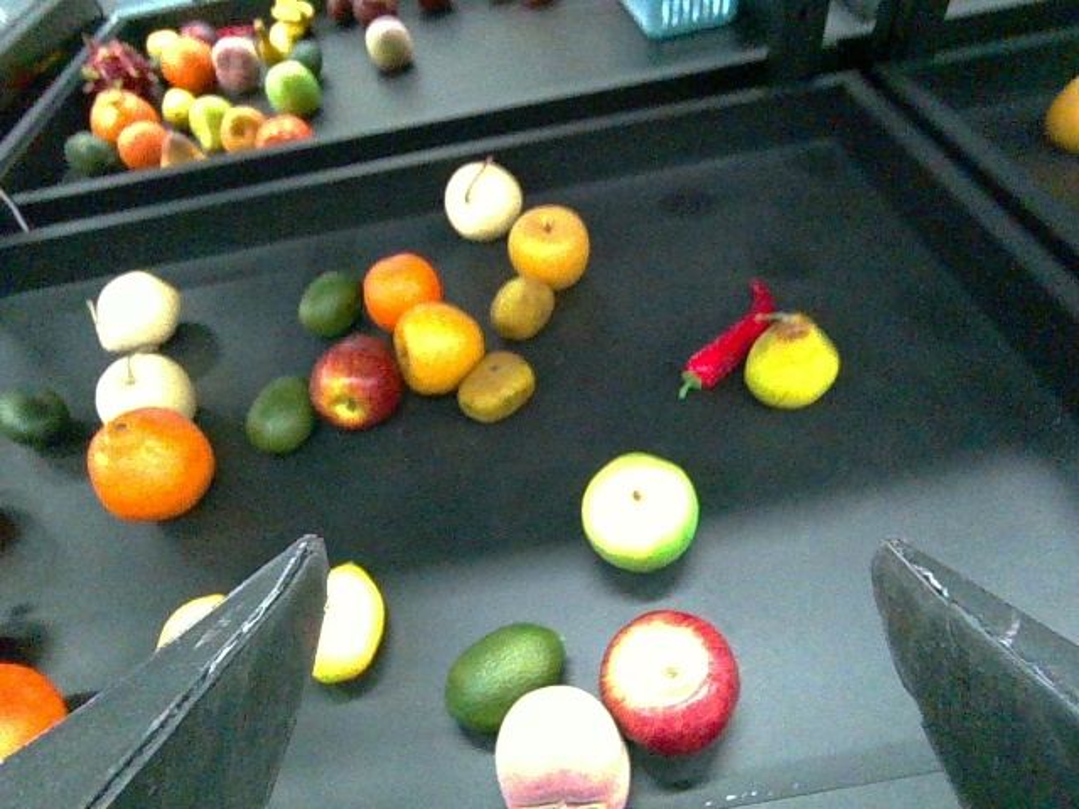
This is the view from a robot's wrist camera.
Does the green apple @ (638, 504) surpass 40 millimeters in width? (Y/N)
Y

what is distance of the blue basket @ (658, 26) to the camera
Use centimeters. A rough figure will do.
The camera is 112 centimeters from the blue basket @ (658, 26).

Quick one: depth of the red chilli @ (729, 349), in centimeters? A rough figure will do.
60 centimeters.

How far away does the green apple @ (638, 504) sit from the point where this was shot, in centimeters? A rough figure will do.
The green apple @ (638, 504) sits about 46 centimeters away.

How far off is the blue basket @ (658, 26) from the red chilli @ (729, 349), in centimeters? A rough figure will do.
79 centimeters

